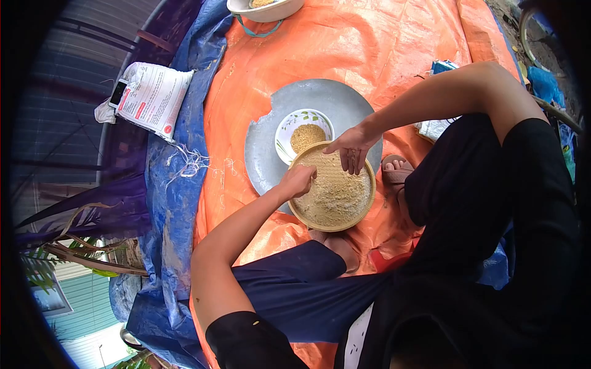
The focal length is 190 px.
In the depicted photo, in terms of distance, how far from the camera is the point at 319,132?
2.123 feet

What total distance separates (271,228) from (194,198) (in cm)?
43.0

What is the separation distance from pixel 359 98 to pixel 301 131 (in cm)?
23.5

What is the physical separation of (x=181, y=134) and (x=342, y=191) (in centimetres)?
91.8

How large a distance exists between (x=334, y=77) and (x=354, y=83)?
0.280ft

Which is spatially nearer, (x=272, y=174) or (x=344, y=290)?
(x=344, y=290)

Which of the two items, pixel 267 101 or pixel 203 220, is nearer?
pixel 267 101

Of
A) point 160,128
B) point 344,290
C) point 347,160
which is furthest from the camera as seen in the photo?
point 160,128

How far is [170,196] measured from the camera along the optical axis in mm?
757

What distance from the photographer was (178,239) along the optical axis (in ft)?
2.34

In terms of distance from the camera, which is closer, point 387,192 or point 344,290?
point 344,290

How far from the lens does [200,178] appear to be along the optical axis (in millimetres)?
811

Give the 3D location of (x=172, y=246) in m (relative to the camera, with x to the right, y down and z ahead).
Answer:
(-0.606, 0.318, 0.688)

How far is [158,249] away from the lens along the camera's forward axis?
2.753 feet

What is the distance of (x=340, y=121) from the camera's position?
25.53 inches

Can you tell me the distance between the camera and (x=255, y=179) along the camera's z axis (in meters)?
0.69

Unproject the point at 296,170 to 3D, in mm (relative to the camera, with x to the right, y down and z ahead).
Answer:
(-14, -20, 489)

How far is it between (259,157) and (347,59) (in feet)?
1.71

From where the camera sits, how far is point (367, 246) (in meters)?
0.60

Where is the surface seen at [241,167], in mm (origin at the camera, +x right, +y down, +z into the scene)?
(-243, -43, 732)

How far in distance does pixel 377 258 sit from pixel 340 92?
0.58 meters

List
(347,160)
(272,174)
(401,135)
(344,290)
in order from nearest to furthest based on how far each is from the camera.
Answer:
1. (344,290)
2. (347,160)
3. (401,135)
4. (272,174)

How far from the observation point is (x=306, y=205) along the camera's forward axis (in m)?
0.59
